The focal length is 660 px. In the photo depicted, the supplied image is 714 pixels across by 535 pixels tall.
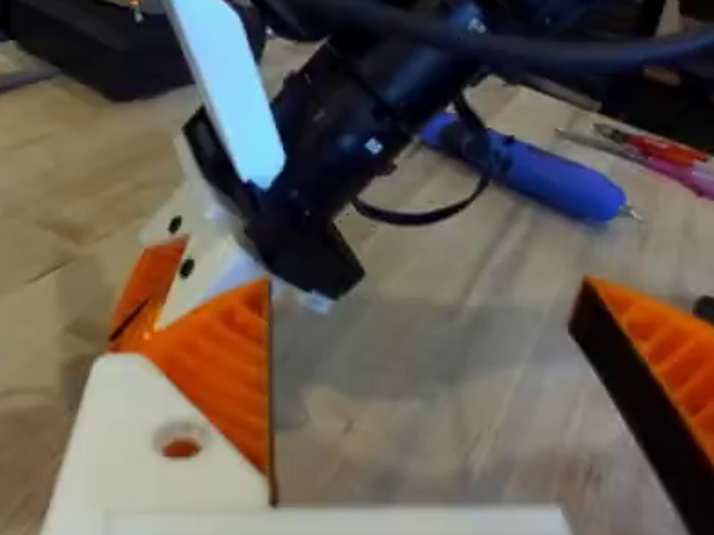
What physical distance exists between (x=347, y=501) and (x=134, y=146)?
14.55 inches

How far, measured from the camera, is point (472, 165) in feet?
2.319

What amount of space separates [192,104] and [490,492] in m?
0.472

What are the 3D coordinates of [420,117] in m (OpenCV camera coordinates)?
(0.026, -0.063, 0.287)

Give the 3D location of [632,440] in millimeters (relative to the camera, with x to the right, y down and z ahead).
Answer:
(166, 106, 432)

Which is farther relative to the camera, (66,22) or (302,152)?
(66,22)

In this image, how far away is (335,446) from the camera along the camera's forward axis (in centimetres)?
35.9

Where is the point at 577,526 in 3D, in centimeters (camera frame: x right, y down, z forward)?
(11.3, 13.5, 36.5)

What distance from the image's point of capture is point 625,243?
25.68 inches

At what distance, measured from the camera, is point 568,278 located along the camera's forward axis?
1.874 feet

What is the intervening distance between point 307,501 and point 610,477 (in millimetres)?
183

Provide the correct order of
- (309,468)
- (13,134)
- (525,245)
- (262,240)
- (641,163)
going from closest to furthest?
(262,240), (309,468), (13,134), (525,245), (641,163)

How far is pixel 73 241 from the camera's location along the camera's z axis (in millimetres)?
433

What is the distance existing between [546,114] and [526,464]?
61.1 cm

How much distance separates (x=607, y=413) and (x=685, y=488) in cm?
33.6

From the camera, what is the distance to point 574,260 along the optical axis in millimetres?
600

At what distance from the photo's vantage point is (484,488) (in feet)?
1.202

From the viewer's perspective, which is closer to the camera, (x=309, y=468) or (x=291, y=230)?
(x=291, y=230)

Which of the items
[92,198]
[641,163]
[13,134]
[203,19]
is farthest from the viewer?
[641,163]

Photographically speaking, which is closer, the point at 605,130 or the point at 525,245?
the point at 525,245

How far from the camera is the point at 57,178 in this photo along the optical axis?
19.33 inches

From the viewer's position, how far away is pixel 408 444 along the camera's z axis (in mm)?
375

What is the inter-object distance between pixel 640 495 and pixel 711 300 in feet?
0.817
